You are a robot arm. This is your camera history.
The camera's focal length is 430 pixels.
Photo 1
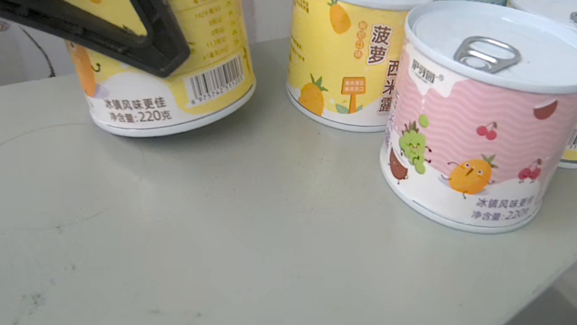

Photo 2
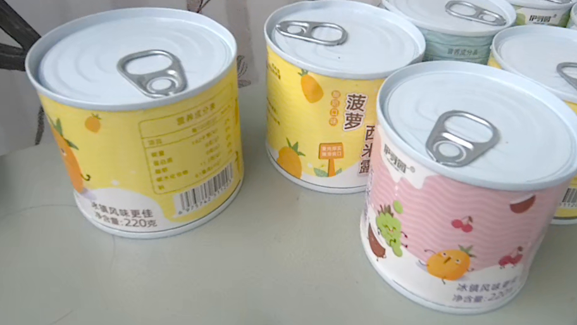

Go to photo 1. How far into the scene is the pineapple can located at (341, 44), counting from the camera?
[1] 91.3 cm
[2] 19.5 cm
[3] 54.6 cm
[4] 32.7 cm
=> [2] 19.5 cm
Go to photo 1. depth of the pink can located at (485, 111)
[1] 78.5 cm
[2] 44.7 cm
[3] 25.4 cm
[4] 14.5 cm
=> [4] 14.5 cm
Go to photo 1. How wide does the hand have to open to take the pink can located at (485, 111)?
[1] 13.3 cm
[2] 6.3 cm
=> [2] 6.3 cm
